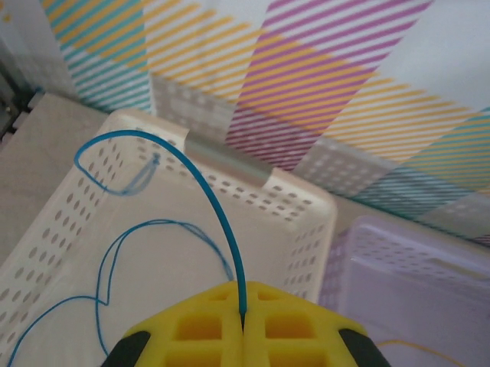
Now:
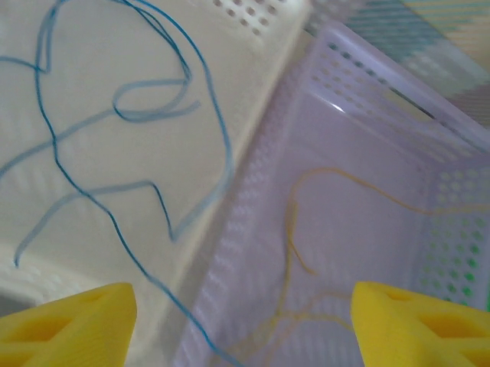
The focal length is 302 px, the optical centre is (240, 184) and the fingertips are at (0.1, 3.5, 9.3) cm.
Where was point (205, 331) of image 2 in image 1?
out of view
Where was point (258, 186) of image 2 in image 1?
out of view
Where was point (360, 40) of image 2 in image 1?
[392, 227]
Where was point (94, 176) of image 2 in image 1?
out of view
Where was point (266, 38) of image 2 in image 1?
[297, 223]
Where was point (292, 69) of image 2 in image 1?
[332, 250]
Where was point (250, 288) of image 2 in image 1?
out of view
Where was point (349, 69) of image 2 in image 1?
[387, 246]
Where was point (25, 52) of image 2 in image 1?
[88, 287]
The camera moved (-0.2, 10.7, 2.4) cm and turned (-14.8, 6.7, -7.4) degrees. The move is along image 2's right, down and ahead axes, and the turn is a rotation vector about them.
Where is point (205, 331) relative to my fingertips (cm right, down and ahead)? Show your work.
In image 1: out of view, so can't triangulate
Depth by eye ≈ 21.2 cm
Right of the camera = (x - centre x) · depth / focal length = (205 - 240) · 21.2 / 302 = -2.5 cm
Down from the camera = (y - centre y) · depth / focal length = (331 - 184) · 21.2 / 302 = 10.3 cm
Offset = (right, down, depth) - fingertips = (-2.5, 10.3, 21.2) - (0.1, 3.5, 9.3) = (-2.6, 6.8, 11.9) cm
If I closed now, would that point be between the fingertips? no
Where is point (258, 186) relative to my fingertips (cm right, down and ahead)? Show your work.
In image 1: out of view, so can't triangulate
Depth by eye ≈ 25.4 cm
Right of the camera = (x - centre x) · depth / focal length = (258 - 240) · 25.4 / 302 = 1.5 cm
Down from the camera = (y - centre y) · depth / focal length = (186 - 184) · 25.4 / 302 = 0.2 cm
Offset = (right, down, depth) - fingertips = (1.5, 0.2, 25.4) - (0.1, 3.5, 9.3) = (1.4, -3.3, 16.1) cm
If I closed now, would that point be between the fingertips? no
